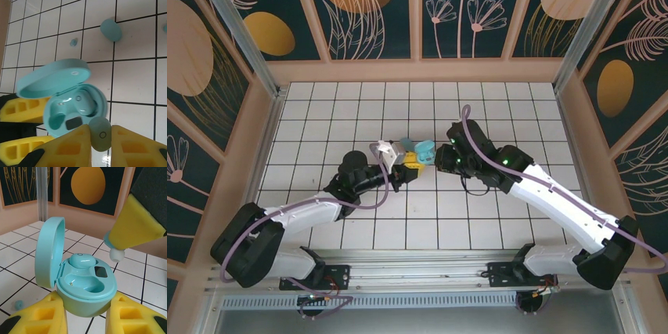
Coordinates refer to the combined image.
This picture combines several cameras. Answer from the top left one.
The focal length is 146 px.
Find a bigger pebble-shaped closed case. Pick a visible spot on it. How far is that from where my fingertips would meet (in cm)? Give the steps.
Where the fingertips would meet: at (101, 133), depth ≈ 9.3 cm
Bigger pebble-shaped closed case: at (111, 29), depth ≈ 34.8 cm
Forward = object depth − fingertip depth = 34.8 − 9.3 = 25.5 cm
Right of the fingertips ≈ 2.9 cm
Down from the fingertips ≈ -15.5 cm
Straight-line distance = √(forward² + right² + down²) = √(25.5² + 2.9² + (-15.5)²) = 30.0 cm
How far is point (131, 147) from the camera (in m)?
0.071
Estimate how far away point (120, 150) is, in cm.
6.2
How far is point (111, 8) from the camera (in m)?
0.383
